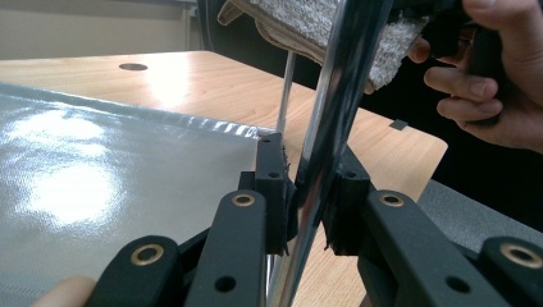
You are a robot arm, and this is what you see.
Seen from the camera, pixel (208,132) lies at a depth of 34.7 centimetres.
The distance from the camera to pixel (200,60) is 63.3 centimetres.
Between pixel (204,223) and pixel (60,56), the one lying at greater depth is pixel (60,56).
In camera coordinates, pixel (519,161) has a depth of 98.3 centimetres.
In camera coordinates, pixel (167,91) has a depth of 44.5 centimetres.
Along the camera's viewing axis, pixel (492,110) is 20.6 centimetres out.
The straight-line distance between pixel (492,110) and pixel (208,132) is 28.2 centimetres.
